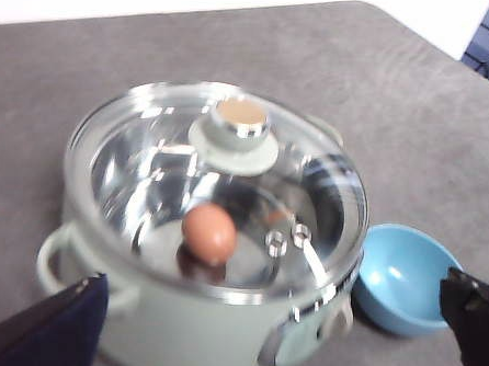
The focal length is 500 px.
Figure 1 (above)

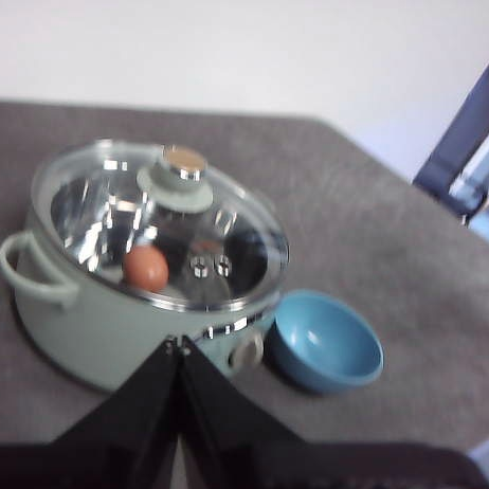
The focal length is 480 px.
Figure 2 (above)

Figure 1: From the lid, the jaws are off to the right as seen in the photo.
